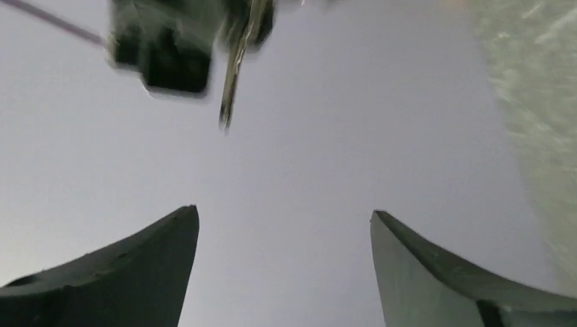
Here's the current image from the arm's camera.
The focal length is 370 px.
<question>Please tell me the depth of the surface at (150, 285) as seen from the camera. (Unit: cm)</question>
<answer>10.2 centimeters</answer>
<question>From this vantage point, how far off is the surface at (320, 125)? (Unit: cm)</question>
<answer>71.9 centimeters</answer>
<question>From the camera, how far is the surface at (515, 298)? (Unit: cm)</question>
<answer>6.2 centimeters</answer>
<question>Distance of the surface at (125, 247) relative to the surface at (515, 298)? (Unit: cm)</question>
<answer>9.2 centimeters</answer>
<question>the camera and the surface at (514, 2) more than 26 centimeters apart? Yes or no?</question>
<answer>yes</answer>
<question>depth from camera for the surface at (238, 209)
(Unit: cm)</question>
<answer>73.8 centimeters</answer>
